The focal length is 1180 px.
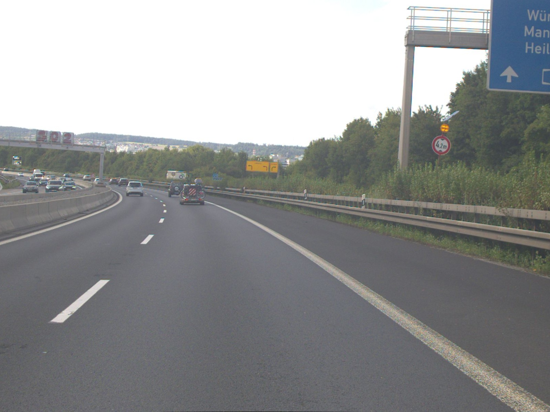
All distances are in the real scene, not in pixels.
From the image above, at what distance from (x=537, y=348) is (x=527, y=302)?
14.9ft

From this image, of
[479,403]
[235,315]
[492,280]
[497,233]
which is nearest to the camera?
[479,403]

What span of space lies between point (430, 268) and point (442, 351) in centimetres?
1122

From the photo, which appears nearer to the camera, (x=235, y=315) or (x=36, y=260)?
(x=235, y=315)

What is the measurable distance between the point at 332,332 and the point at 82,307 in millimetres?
3724

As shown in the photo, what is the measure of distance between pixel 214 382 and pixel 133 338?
113 inches

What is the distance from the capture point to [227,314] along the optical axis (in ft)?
45.7

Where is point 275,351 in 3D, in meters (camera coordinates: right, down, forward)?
(0.01, 1.35, 10.97)

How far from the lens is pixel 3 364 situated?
10034 mm

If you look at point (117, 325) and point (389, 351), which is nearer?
point (389, 351)

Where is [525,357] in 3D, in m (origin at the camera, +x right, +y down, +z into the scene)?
(2.26, 1.36, 10.68)

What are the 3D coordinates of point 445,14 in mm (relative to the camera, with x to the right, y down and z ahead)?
(6912, -7719, 47955)

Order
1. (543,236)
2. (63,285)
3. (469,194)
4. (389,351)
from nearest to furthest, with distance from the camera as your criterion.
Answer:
(389,351), (63,285), (543,236), (469,194)

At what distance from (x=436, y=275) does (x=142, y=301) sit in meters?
6.63

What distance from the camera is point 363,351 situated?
36.1 feet

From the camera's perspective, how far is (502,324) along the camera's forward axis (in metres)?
13.4

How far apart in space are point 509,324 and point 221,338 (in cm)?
348

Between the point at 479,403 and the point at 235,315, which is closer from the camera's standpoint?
the point at 479,403

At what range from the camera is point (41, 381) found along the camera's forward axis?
9050 millimetres

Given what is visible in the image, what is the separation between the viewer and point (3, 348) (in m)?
11.0

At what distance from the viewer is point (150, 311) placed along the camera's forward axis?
14.4 metres

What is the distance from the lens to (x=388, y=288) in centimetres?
1783

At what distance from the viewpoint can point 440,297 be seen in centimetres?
1654
